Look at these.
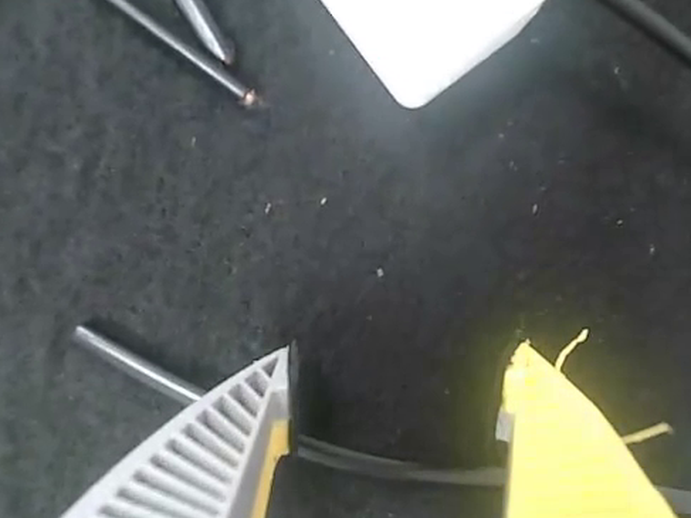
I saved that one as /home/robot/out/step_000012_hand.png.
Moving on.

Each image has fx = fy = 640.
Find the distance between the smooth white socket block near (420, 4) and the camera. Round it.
10 cm

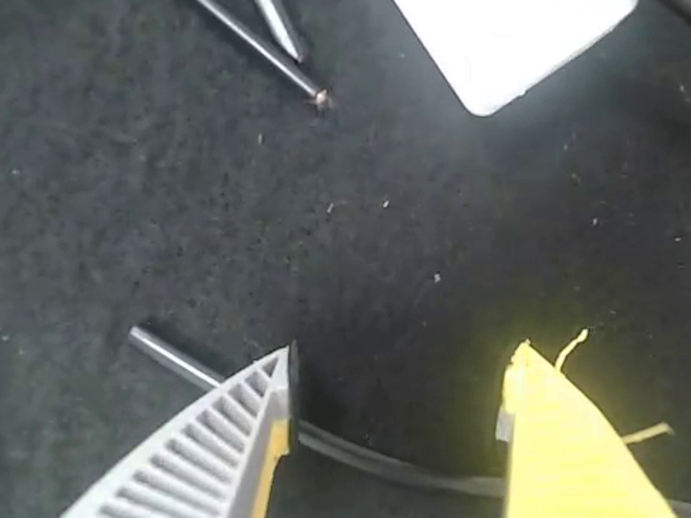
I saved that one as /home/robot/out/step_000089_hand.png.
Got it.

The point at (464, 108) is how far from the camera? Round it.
12 cm

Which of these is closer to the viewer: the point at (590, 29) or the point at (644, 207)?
the point at (590, 29)

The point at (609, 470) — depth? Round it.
9 cm

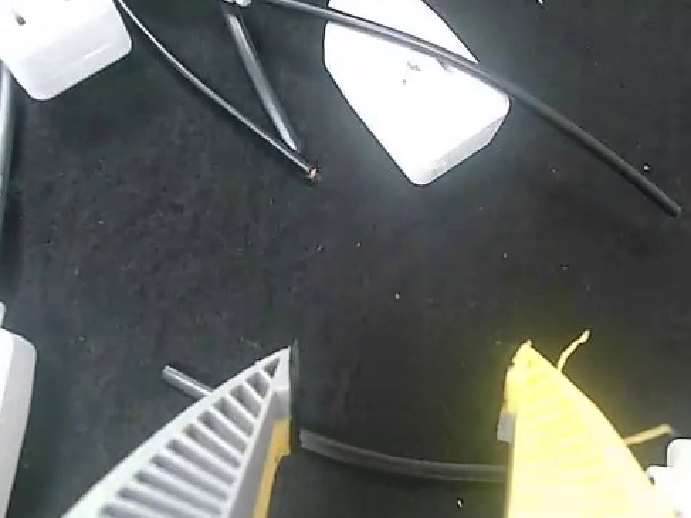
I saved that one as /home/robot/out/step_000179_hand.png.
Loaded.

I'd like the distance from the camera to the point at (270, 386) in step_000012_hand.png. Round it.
11 cm

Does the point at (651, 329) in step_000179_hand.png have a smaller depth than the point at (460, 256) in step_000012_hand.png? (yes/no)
no

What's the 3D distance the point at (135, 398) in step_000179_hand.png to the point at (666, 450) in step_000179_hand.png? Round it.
14 cm

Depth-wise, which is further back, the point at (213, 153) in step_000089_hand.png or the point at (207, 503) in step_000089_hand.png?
the point at (213, 153) in step_000089_hand.png

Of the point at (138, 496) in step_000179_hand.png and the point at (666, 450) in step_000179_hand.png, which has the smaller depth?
the point at (138, 496) in step_000179_hand.png

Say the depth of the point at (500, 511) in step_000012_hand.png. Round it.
13 cm

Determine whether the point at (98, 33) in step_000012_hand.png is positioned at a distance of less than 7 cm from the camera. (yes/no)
no

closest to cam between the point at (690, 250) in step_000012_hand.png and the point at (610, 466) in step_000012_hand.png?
the point at (610, 466) in step_000012_hand.png

